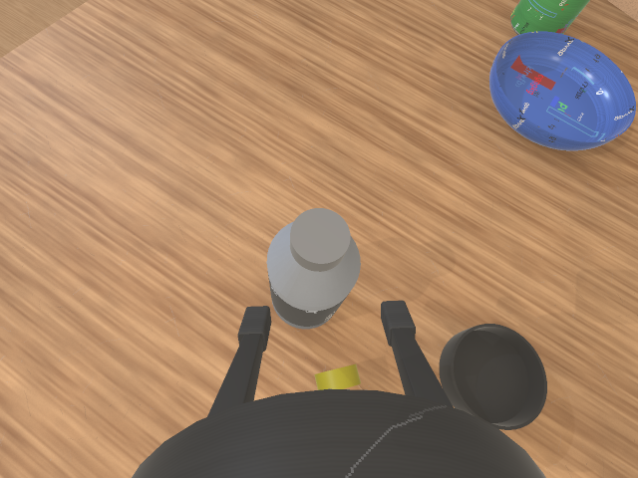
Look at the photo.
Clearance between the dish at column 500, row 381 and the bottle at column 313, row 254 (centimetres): 9.0
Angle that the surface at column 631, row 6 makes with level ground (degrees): 90
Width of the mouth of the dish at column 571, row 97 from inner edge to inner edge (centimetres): 14.7
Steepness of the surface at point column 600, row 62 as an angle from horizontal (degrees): 83
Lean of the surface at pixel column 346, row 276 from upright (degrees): 31
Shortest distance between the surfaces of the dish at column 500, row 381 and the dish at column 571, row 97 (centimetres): 19.7
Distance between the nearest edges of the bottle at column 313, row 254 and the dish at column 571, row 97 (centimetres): 24.1
